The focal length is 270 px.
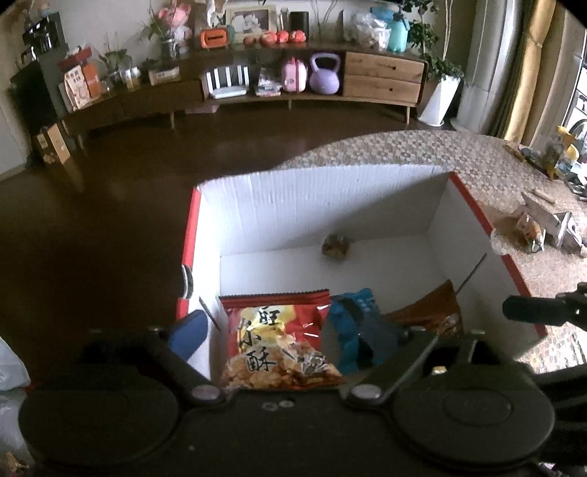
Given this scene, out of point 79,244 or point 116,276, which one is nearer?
point 116,276

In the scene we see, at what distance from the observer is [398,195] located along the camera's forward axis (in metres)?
0.282

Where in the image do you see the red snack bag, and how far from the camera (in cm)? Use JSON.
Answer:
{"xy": [279, 345], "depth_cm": 20.0}

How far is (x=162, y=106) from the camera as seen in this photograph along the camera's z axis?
1.436 m

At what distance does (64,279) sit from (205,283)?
44.99 inches

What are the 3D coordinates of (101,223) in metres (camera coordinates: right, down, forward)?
(-0.897, -0.130, 1.095)

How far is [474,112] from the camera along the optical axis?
1.364 m

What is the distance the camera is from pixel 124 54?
1317 mm

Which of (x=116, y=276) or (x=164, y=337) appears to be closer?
(x=164, y=337)

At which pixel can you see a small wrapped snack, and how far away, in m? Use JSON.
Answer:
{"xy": [336, 246], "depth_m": 0.293}

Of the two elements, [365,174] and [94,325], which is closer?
[365,174]

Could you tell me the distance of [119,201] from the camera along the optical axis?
3.874ft

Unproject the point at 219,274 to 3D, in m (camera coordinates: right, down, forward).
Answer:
(-0.077, 0.028, 0.305)

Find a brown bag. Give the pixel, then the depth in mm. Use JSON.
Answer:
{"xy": [432, 311], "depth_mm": 217}

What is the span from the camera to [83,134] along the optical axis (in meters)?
1.553

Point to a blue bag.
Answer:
(352, 330)

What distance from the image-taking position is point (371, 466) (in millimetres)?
37

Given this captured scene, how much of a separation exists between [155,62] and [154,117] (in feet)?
1.595

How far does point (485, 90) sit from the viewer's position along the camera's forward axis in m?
1.185

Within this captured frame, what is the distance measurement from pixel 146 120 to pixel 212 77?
2.148 ft

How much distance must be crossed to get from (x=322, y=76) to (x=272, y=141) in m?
0.506
